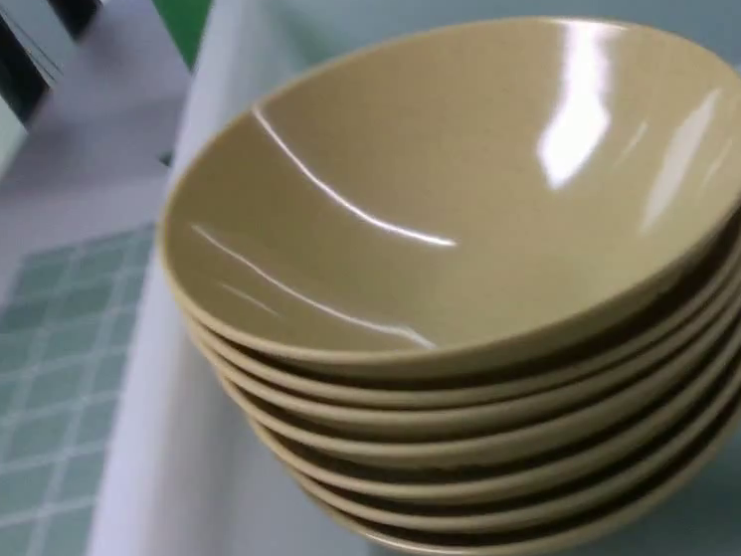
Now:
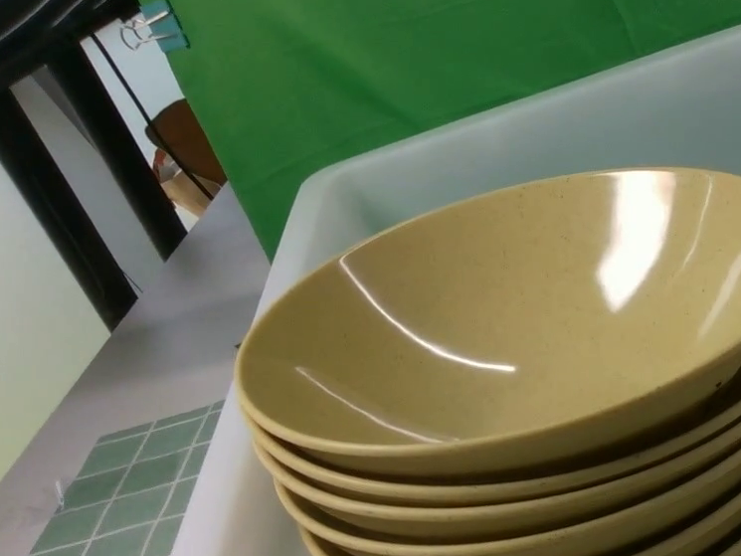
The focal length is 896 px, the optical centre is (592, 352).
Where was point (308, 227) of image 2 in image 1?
[234, 54]
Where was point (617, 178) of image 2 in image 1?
[565, 27]
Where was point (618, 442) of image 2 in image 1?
[561, 353]
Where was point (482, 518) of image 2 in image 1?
[427, 423]
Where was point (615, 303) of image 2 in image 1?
[562, 170]
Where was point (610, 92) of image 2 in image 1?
out of view
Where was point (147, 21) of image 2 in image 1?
out of view
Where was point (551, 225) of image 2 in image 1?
[497, 80]
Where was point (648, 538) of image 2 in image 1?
[588, 438]
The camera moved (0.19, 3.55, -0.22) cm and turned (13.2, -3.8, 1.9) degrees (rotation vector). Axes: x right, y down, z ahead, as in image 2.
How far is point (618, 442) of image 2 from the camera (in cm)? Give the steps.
In image 1: (561, 353)
Lens distortion: small
With the camera's turn undone = (561, 353) rotated by (-13.2, 3.8, -1.9) degrees = (624, 563)
Parallax in y = 563 - 442 = 121 px
Pixels from centre = 563 - 352 = 211 px
Depth = (focal length * move down - pixels from centre * move ahead) / parallax = (896 * 3.55 - 211 * (-0.22)) / 121 = (3180.8 - (-46.42)) / 121 = 3227.22 / 121 = 26.7 cm
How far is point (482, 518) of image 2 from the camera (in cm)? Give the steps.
In image 1: (427, 423)
Lens distortion: small
With the camera's turn undone = (427, 423) rotated by (-13.2, 3.8, -1.9) degrees = (488, 641)
Parallax in y = 641 - 518 = 123 px
Pixels from centre = 641 - 352 = 289 px
Depth = (focal length * move down - pixels from centre * move ahead) / parallax = (896 * 3.55 - 289 * (-0.22)) / 123 = (3180.8 - (-63.58)) / 123 = 3244.38 / 123 = 26.4 cm
